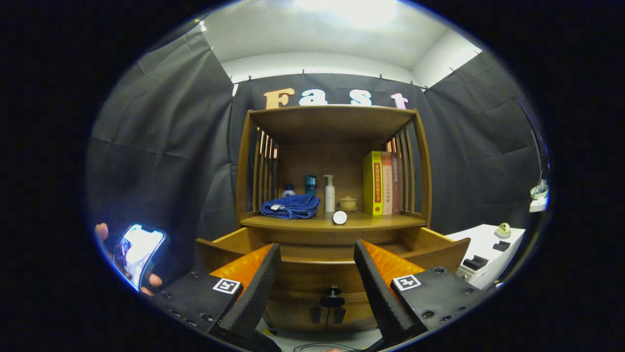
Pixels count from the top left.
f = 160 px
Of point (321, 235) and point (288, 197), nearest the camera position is point (321, 235).
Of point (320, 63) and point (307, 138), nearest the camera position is point (307, 138).
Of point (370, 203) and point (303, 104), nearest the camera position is point (370, 203).
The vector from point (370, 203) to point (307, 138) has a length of 469 millimeters.
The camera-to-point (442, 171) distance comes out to 1259 millimeters.
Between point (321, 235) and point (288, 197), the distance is 214 millimeters.
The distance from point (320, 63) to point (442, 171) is 2156 millimeters.
